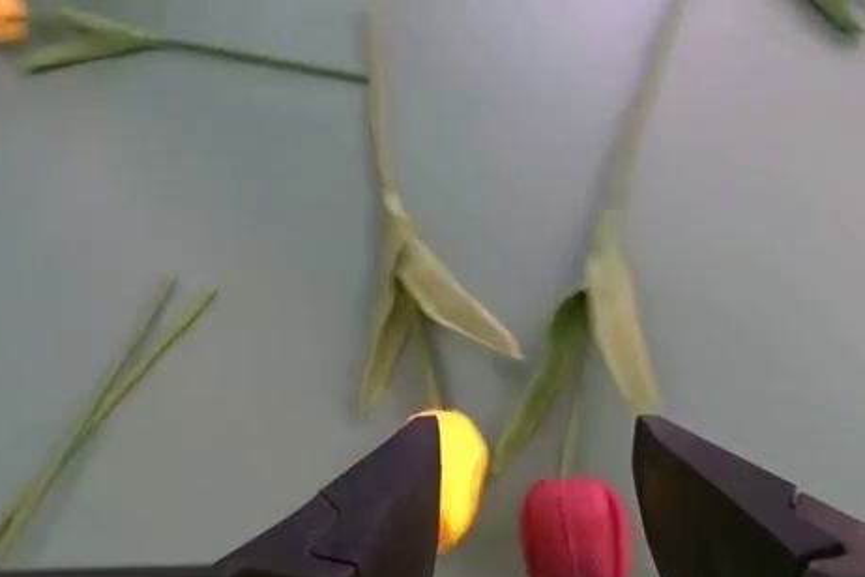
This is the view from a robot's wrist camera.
Question: Quick sanity check: is the yellow tulip at pixel (455,474) closer than 20 centimetres to the end effector tips? Reply YES or NO.
Answer: YES

Question: Check whether the dark red tulip at pixel (573,549) sits less than 4 centimetres away from the jaw tips. Reply YES or NO.
Answer: NO

